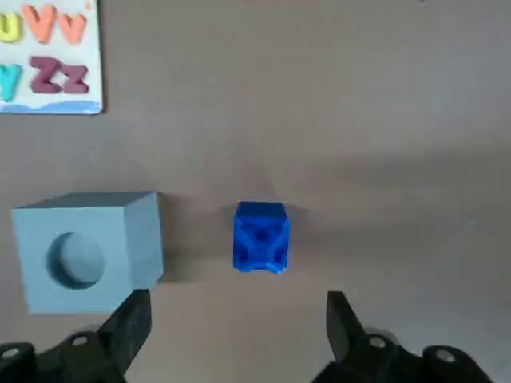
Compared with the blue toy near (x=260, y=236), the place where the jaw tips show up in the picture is lower.
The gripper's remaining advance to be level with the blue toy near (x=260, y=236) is 91 millimetres.
